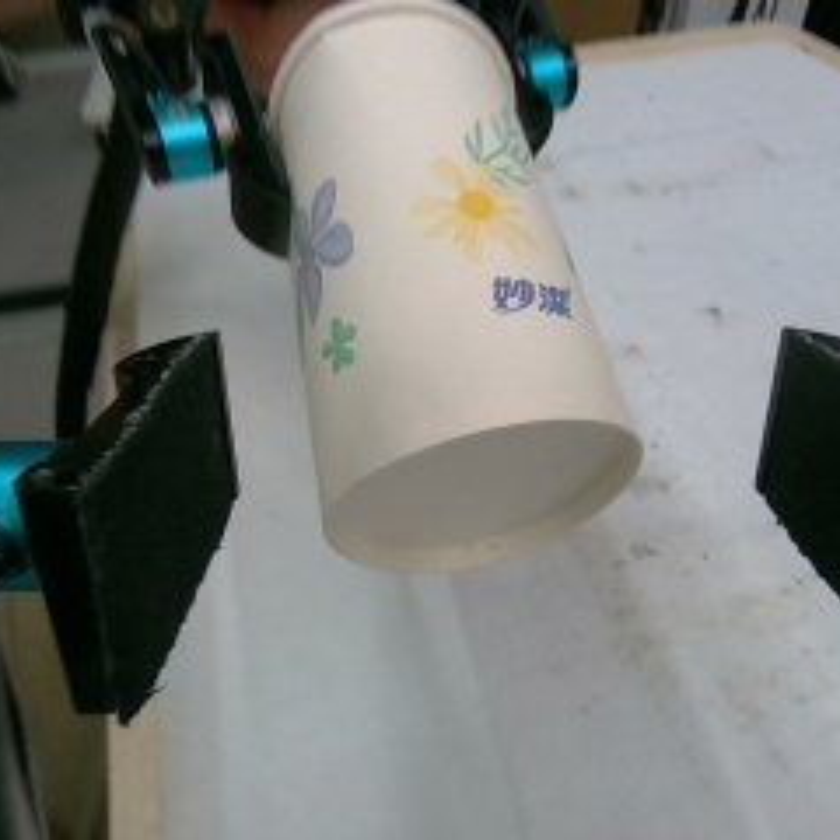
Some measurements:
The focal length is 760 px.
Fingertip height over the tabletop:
13 cm
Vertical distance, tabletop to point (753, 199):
0 cm
